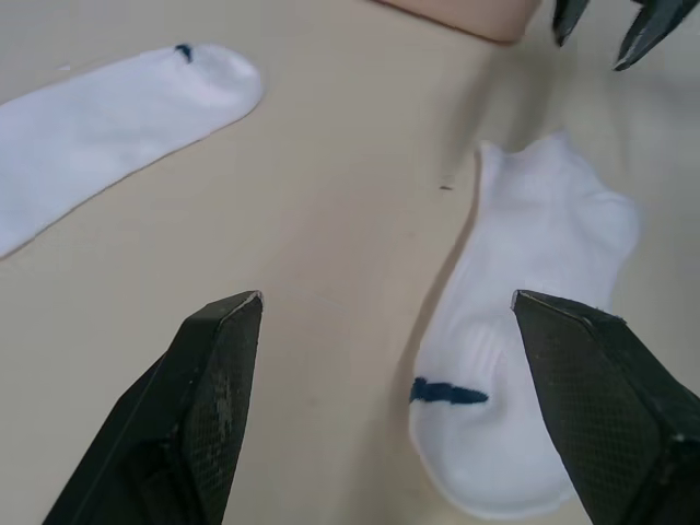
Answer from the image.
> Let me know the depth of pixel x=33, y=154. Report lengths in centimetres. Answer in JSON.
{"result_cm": 21.0}
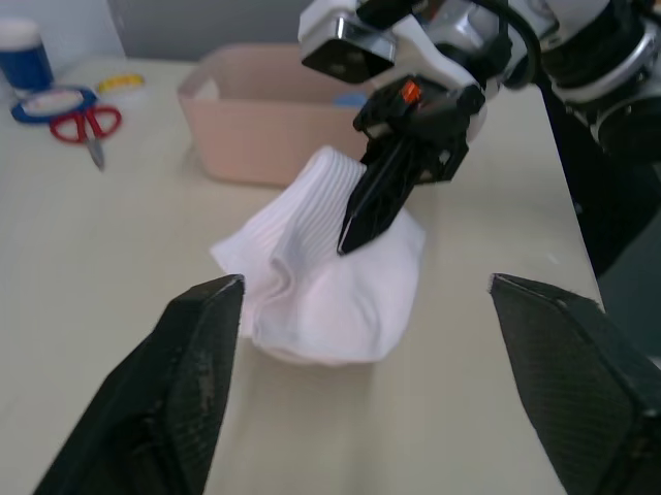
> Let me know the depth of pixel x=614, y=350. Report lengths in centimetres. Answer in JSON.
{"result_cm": 6.2}
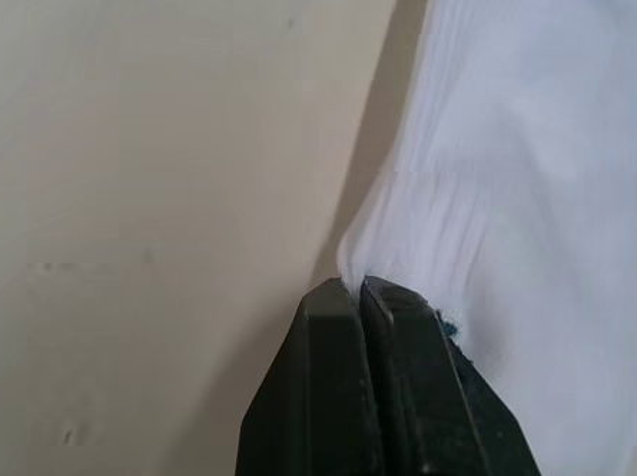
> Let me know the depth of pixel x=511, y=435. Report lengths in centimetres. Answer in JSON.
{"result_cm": 6.4}
